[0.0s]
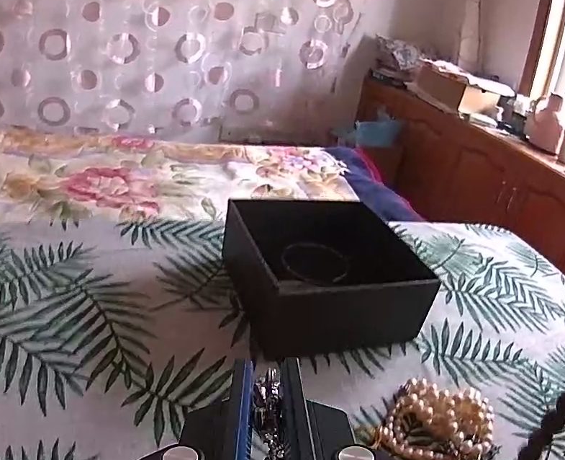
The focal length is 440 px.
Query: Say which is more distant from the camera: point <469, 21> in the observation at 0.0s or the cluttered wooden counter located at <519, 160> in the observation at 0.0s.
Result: Probably point <469, 21> in the observation at 0.0s.
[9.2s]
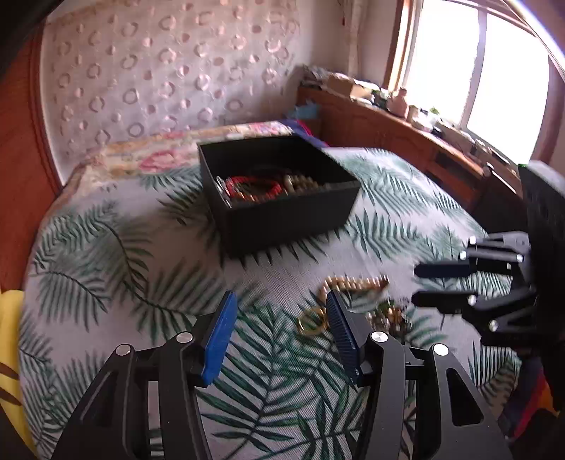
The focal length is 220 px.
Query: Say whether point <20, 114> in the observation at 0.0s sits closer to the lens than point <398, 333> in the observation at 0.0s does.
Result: No.
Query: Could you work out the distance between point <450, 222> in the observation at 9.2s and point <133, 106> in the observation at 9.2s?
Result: Just about 2.11 metres.
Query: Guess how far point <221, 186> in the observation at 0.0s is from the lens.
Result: Roughly 1.24 metres.
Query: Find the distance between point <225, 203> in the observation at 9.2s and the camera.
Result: I'd say 0.14 metres.
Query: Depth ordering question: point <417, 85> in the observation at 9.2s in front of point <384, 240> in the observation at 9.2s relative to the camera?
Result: No.
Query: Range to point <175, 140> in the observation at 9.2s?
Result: Approximately 1.04 metres.
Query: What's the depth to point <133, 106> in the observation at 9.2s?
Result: Around 1.24 metres.
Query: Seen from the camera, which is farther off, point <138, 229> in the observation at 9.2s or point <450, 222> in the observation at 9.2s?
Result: Point <450, 222> in the observation at 9.2s, it's more distant.
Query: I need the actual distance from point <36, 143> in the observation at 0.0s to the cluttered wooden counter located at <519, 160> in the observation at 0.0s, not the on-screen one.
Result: It comes to 1.65 metres.
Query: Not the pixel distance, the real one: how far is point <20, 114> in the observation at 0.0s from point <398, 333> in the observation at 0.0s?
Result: Looks like 2.07 metres.
